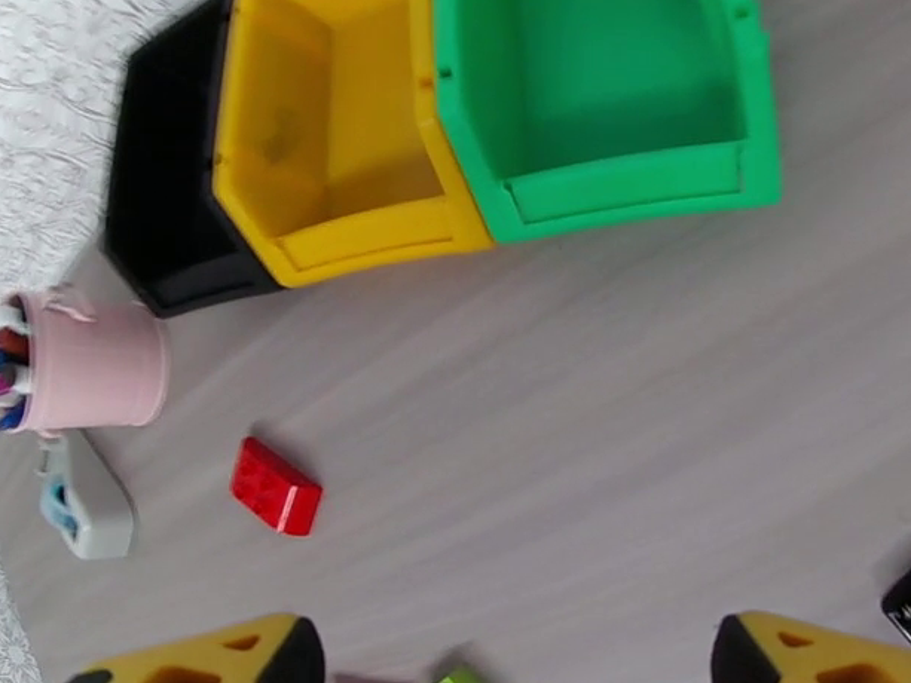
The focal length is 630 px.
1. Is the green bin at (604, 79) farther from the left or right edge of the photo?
Left.
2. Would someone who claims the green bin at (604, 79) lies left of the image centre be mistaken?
Yes.
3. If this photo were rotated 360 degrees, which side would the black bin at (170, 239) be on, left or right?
Left.
